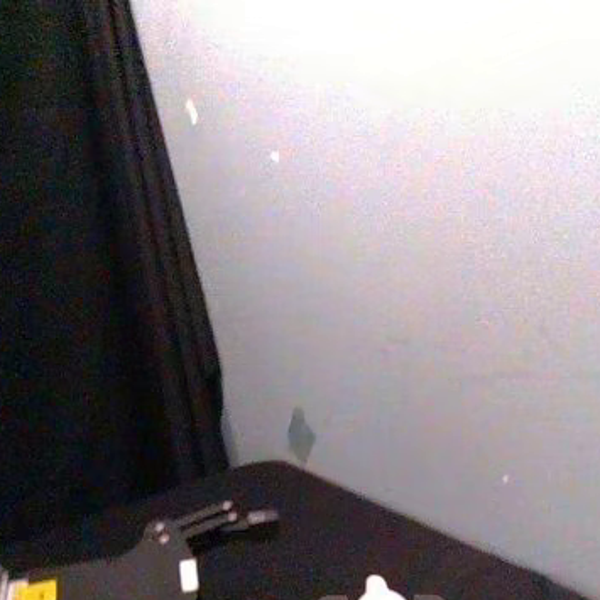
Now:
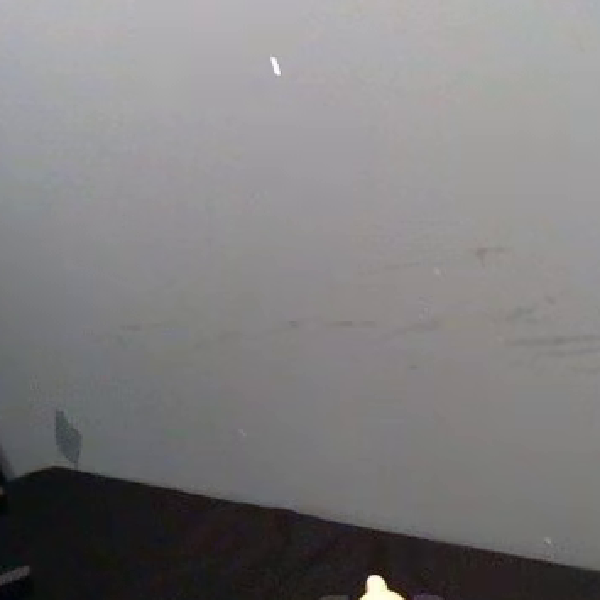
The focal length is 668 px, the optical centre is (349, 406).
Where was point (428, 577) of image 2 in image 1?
out of view
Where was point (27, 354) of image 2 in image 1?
[277, 346]
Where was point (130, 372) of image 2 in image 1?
[385, 386]
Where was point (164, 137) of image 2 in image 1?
[488, 144]
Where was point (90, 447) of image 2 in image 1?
[322, 449]
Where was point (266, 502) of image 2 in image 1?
[514, 558]
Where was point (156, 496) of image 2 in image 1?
[387, 519]
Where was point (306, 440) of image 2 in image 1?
[586, 505]
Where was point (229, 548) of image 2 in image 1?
out of view
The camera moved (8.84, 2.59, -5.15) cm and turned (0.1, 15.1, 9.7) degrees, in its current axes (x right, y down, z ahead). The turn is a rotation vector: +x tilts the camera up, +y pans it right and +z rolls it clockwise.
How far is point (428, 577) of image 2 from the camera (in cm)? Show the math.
Same point in image 1: out of view, so can't triangulate
Depth ≈ 47.1 cm
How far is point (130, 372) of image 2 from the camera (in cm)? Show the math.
Same point in image 1: (385, 386)
Lens distortion: small
Corrected for the turn = (385, 386) rotated by (-0.1, -15.1, -9.7) degrees = (204, 396)
Shift in x = 204 − 130 = 74 px
Pixels from centre = 204 − 349 = -145 px
Depth = (focal length × move right − pixels from centre × move ahead) ÷ shift = (668 × 8.84 − (-145) × (-5.15)) ÷ 74 = (5905.12 − 746.75) ÷ 74 = 5158.37 ÷ 74 = 69.7 cm
